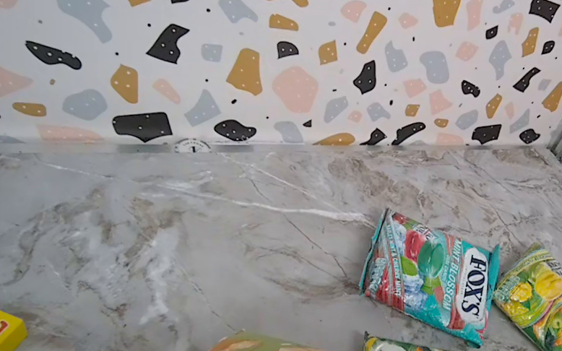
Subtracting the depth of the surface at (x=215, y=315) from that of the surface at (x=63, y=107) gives 13.7 centimetres.
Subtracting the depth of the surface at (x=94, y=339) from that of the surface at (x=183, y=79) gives 17.3 centimetres.
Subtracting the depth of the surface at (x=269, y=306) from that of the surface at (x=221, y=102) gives 15.8 centimetres.
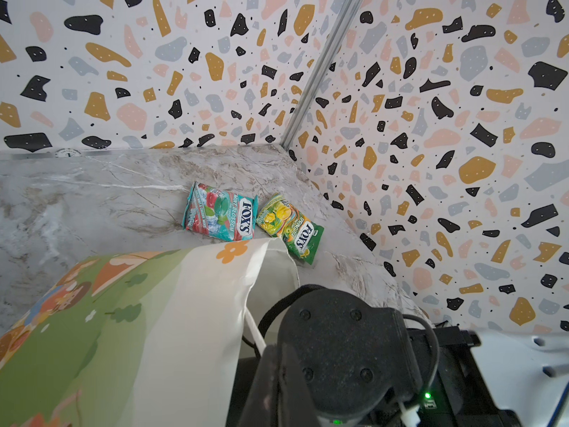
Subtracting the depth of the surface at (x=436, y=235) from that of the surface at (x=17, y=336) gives -48.4 centimetres.
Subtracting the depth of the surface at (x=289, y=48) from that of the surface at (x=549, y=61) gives -17.8 centimetres.
